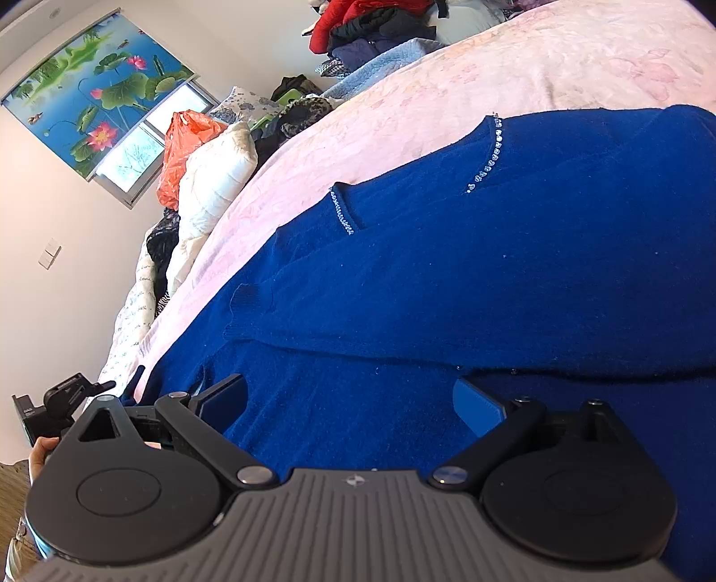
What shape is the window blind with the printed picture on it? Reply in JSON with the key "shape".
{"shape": "rectangle"}
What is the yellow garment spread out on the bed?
The garment spread out on the bed is blue, not yellow, and looks like a long-sleeved top.
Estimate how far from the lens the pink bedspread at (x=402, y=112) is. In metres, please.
0.395 m
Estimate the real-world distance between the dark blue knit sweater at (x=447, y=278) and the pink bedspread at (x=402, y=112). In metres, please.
0.320 m
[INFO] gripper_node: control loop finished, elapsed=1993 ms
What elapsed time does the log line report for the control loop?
The log line reports an elapsed time of 1993 ms.
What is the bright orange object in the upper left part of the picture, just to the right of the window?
an orange plastic bag
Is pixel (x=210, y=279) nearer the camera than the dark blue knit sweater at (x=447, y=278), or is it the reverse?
the dark blue knit sweater at (x=447, y=278)
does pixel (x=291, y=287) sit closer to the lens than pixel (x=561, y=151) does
no
